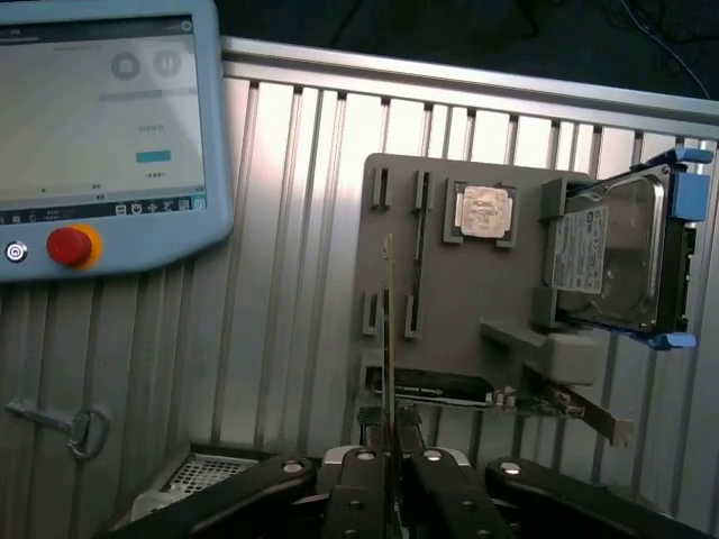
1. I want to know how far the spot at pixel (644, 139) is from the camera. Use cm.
40.8
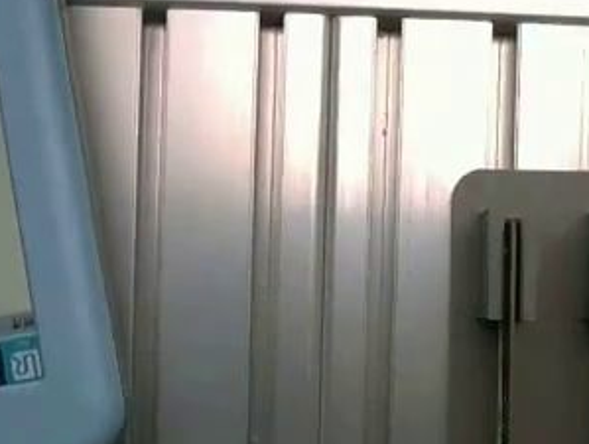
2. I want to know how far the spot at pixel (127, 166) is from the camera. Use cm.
28.1
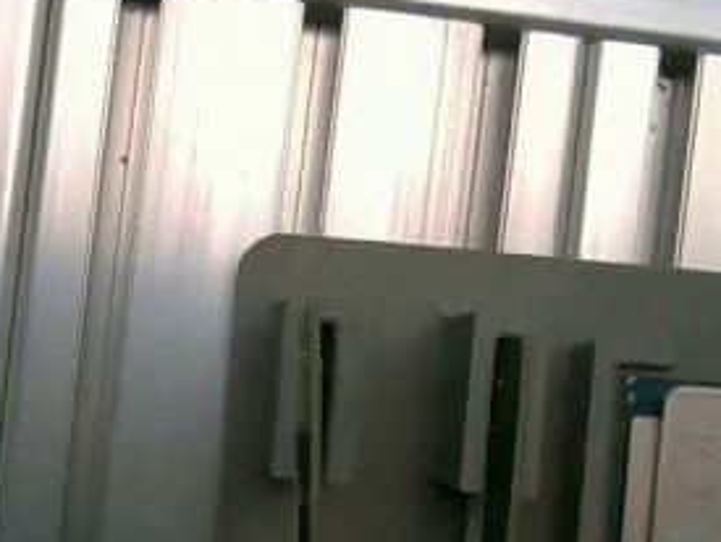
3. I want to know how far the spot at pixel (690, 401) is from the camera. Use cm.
21.3
